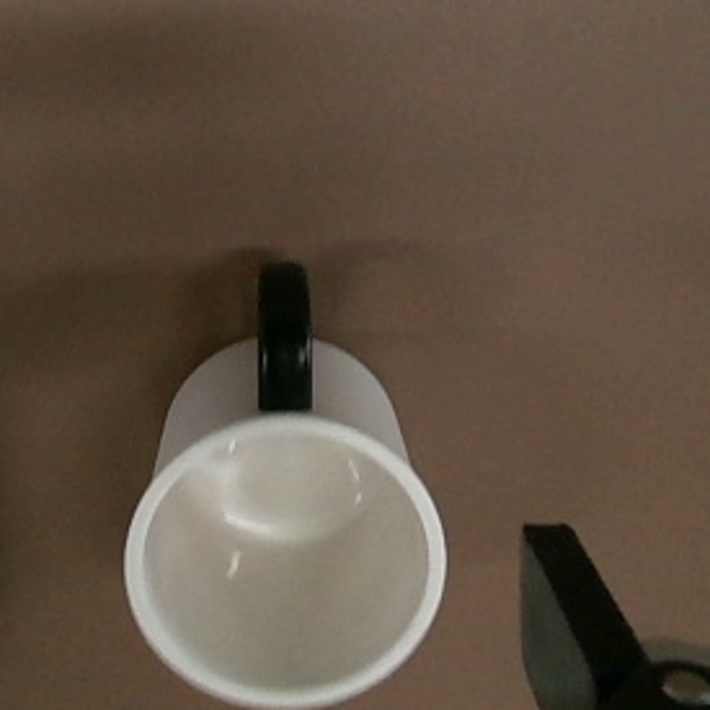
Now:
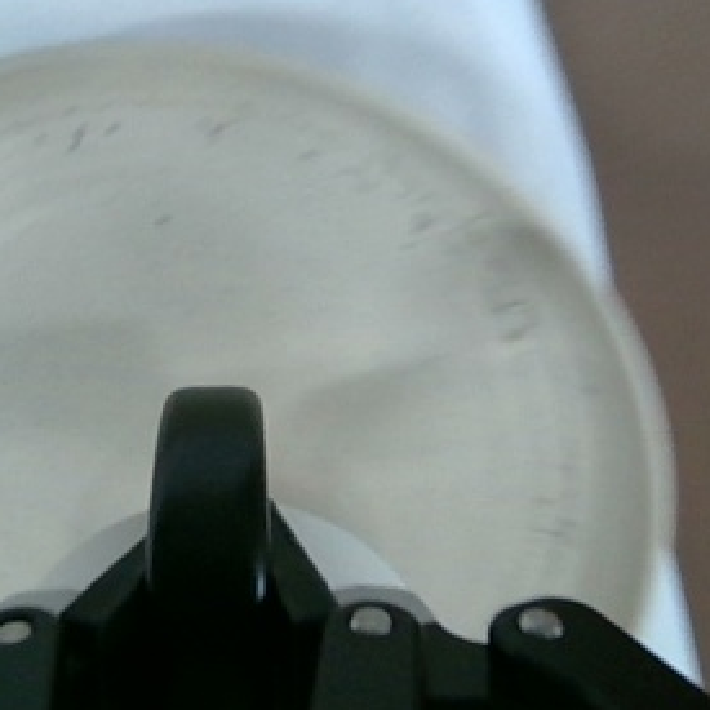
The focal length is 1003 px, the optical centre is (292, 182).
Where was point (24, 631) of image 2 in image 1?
on the gripper
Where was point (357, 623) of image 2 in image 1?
on the gripper
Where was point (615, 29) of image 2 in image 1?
out of view
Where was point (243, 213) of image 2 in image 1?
out of view
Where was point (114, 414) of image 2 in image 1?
out of view
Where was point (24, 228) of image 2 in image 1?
out of view
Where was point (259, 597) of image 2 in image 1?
on the gripper
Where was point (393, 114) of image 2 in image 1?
out of view
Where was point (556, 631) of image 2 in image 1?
on the gripper
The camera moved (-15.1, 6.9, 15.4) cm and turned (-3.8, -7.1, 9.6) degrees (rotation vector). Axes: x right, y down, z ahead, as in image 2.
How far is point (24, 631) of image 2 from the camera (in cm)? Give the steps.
Match in image 1: it moves with the camera, so can't triangulate
Estimated depth: about 11.1 cm
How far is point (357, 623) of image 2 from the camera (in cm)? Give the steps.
Match in image 1: it moves with the camera, so can't triangulate
Estimated depth: about 11.4 cm
